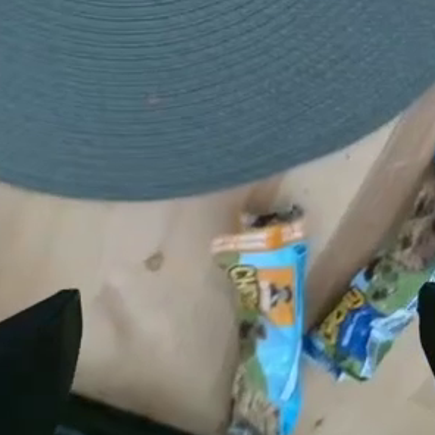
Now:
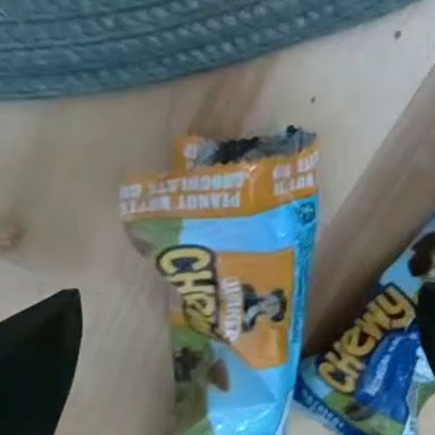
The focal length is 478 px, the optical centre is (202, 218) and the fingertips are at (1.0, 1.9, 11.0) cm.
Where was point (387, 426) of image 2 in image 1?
[355, 363]
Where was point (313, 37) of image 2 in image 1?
[303, 162]
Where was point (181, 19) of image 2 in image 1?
[237, 160]
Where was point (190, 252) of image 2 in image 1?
[244, 268]
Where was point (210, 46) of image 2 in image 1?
[252, 170]
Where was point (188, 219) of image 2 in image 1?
[243, 253]
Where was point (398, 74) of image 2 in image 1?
[351, 176]
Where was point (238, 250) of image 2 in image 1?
[267, 267]
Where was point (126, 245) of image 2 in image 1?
[214, 265]
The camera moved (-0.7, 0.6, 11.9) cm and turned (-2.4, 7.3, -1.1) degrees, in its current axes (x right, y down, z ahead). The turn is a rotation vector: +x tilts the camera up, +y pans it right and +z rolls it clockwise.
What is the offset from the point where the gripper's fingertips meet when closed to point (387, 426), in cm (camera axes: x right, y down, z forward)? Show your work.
In image 1: (355, 363)
Lens distortion: small
Corrected for the turn = (355, 363) rotated by (2.4, -7.3, 1.1) degrees = (286, 339)
Parallax in x = 286 - 387 = -101 px
Pixels from centre = 286 - 202 = 84 px
Depth = (focal length * move right - pixels from centre * move ahead) / parallax = (478 * (-0.7) - 84 * 11.9) / (-101) = (-334.6 - 999.6) / (-101) = -1334.2 / (-101) = 13.2 cm
Right of the camera = (x - centre x) * depth / focal length = (387 - 202) * 13.2 / 478 = 5.1 cm
Down from the camera = (y - centre y) * depth / focal length = (426 - 218) * 13.2 / 478 = 5.7 cm
Offset = (right, down, depth) - fingertips = (5.1, 5.7, 13.2) - (1.0, 1.9, 11.0) = (4.1, 3.8, 2.2) cm
Between the fingers? no
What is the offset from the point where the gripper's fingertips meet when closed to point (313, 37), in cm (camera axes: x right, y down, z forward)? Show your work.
In image 1: (303, 162)
Lens distortion: small
Corrected for the turn = (303, 162) rotated by (2.4, -7.3, 1.1) degrees = (242, 144)
Parallax in y = 144 - 37 = 107 px
Pixels from centre = 144 - 218 = -74 px
Depth = (focal length * move down - pixels from centre * move ahead) / parallax = (478 * 0.6 - (-74) * 11.9) / 107 = (286.8 - (-880.6)) / 107 = 1167.4 / 107 = 10.9 cm
Right of the camera = (x - centre x) * depth / focal length = (313 - 202) * 10.9 / 478 = 2.5 cm
Down from the camera = (y - centre y) * depth / focal length = (37 - 218) * 10.9 / 478 = -4.1 cm
Offset = (right, down, depth) - fingertips = (2.5, -4.1, 10.9) - (1.0, 1.9, 11.0) = (1.5, -6.0, -0.1) cm
Between the fingers? no
